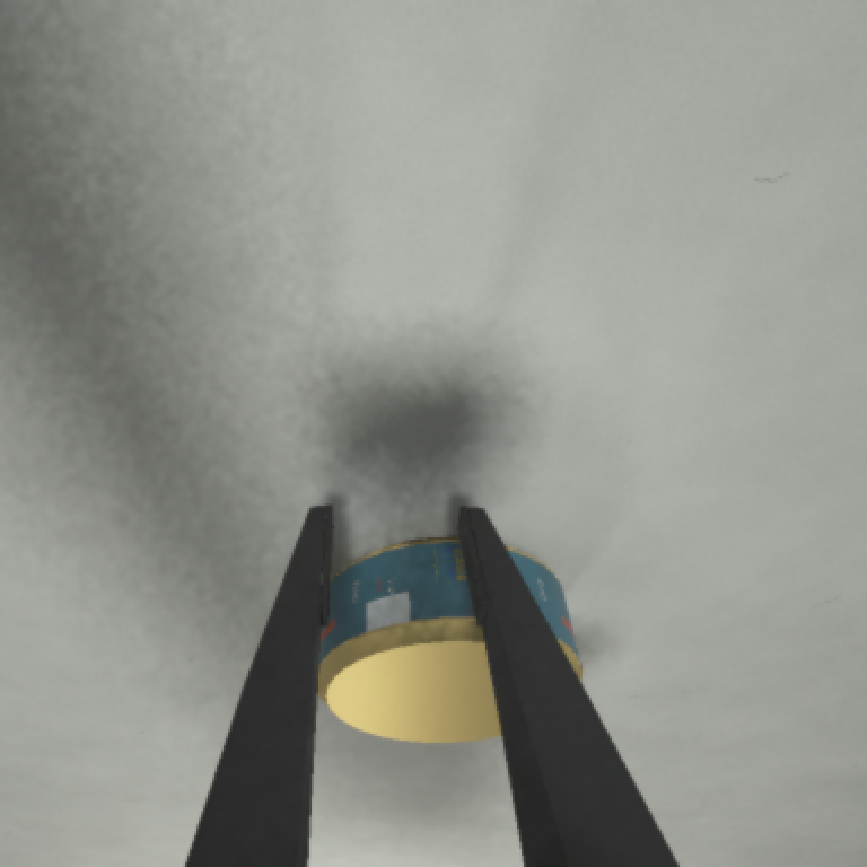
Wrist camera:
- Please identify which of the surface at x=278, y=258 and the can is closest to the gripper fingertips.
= can
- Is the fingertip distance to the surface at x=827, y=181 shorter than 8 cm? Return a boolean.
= False
